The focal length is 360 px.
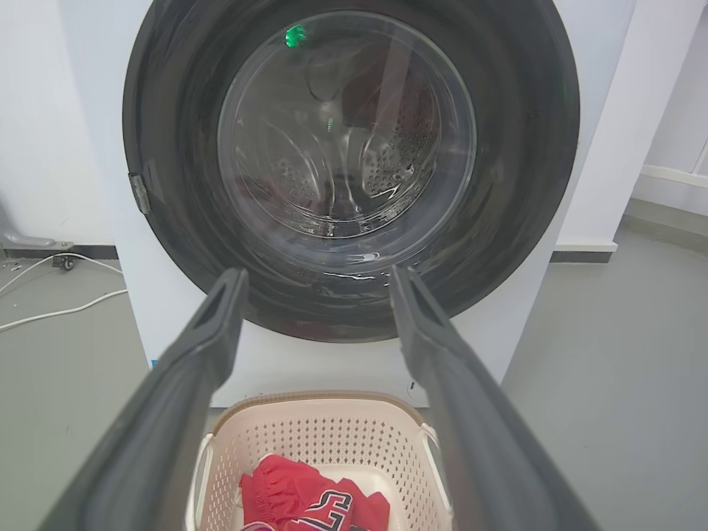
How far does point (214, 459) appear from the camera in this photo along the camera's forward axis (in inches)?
18.36

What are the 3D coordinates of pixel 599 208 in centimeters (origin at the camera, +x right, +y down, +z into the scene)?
(77.8, -18.2, 118.3)

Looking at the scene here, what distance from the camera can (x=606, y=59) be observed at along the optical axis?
402mm

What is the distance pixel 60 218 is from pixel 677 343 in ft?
5.757

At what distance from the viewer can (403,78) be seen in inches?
15.94

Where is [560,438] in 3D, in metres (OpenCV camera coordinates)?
(0.379, 0.318, 0.689)

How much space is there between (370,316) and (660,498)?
58.0cm

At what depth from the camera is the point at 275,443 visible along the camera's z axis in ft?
1.841

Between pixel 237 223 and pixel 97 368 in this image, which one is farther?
pixel 97 368

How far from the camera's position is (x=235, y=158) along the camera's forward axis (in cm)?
44.6

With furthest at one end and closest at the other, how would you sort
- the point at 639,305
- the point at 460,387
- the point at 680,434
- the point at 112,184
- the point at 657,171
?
the point at 657,171
the point at 639,305
the point at 680,434
the point at 112,184
the point at 460,387

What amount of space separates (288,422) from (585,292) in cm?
98.0

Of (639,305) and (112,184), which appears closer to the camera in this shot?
(112,184)

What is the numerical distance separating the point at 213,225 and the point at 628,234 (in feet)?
5.357

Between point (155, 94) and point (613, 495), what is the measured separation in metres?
0.872

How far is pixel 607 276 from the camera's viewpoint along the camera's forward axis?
1.194 m

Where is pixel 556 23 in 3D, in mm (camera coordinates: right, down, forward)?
(186, -222, 329)

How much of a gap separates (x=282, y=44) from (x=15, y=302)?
1067 millimetres

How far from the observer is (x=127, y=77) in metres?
0.345

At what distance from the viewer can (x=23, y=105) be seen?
86.5 centimetres

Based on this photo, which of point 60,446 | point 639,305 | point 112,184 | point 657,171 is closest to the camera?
point 112,184

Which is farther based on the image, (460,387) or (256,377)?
(256,377)

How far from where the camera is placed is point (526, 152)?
400 millimetres
